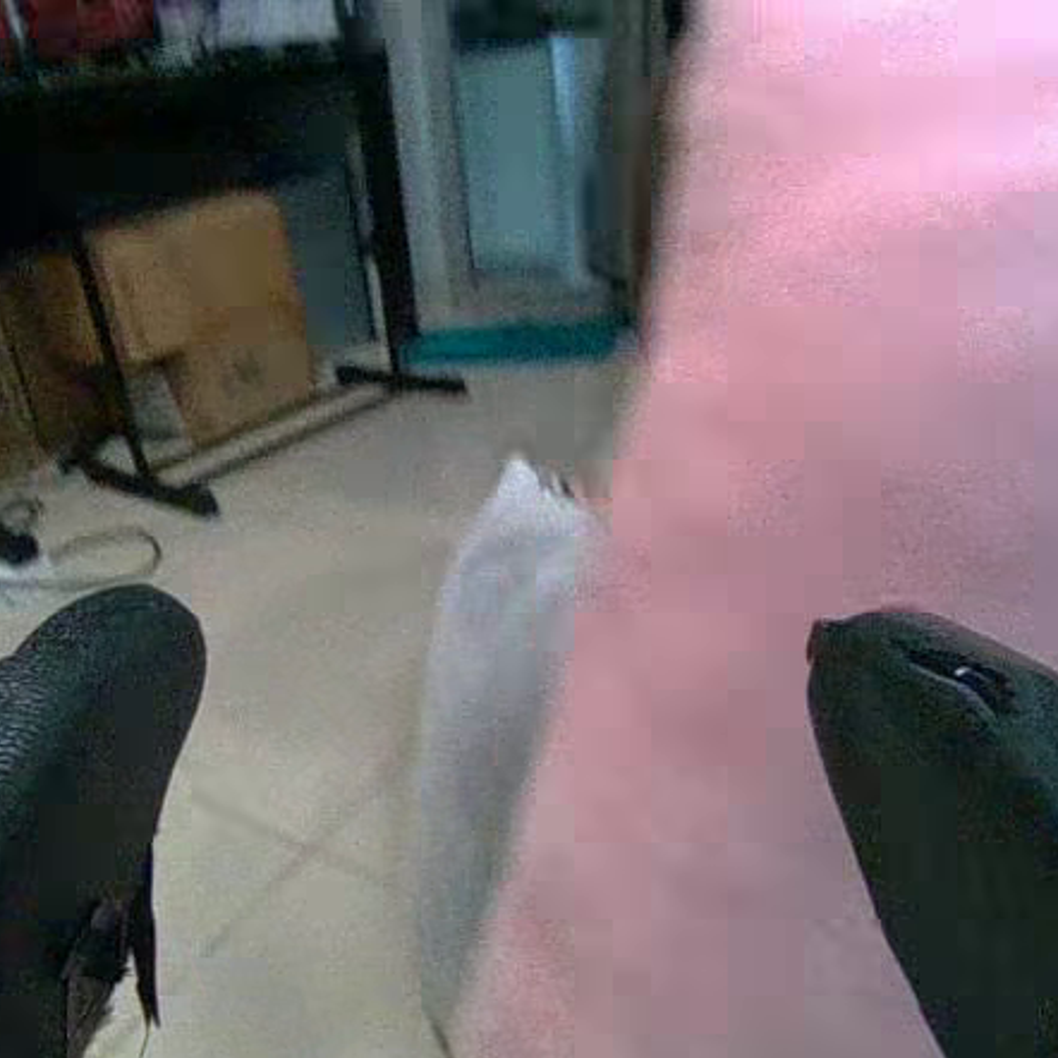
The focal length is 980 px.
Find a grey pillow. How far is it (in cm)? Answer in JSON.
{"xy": [494, 695], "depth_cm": 55.6}
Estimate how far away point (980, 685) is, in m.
0.079
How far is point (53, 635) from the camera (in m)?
0.081
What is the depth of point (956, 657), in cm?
8.2
